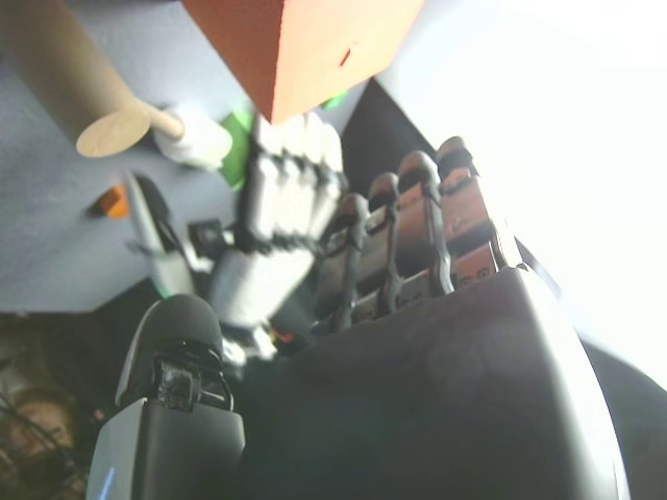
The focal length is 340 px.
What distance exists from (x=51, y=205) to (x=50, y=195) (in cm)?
2.1

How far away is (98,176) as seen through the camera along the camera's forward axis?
1.086 ft

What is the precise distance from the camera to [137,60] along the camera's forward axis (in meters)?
0.243

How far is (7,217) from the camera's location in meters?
0.292

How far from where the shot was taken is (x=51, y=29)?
16.4 cm

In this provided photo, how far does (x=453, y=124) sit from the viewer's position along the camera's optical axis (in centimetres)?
68.0

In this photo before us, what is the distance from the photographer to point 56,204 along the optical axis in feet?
1.066

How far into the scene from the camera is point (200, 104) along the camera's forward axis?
1.117 ft

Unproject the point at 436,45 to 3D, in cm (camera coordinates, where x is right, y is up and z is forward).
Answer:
(14.1, 39.4, 60.9)

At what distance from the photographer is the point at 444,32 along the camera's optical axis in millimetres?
588

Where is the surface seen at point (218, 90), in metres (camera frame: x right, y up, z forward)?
(-0.138, 0.175, 0.340)

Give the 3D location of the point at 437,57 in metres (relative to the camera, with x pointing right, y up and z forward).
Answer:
(0.146, 0.379, 0.622)

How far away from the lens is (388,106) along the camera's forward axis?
0.736 m

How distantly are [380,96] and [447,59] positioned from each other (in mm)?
162
